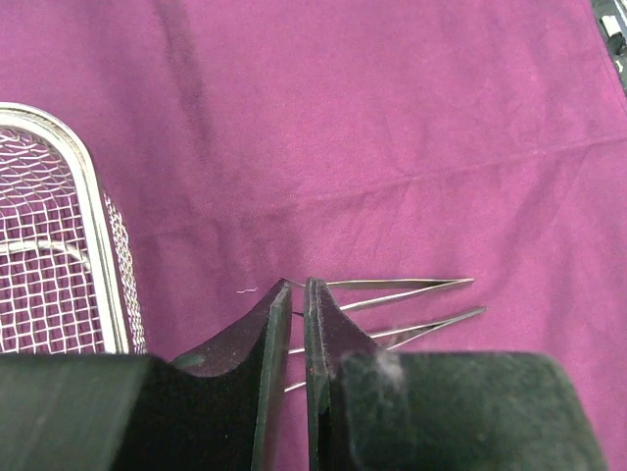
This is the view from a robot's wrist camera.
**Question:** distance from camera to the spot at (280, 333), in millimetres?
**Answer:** 124

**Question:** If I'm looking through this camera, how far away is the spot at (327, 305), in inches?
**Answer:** 4.4

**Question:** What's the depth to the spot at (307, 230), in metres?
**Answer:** 0.195

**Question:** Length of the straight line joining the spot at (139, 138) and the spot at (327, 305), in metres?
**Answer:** 0.133

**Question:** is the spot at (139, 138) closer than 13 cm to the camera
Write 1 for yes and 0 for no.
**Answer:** 0

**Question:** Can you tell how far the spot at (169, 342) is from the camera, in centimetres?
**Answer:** 16.8

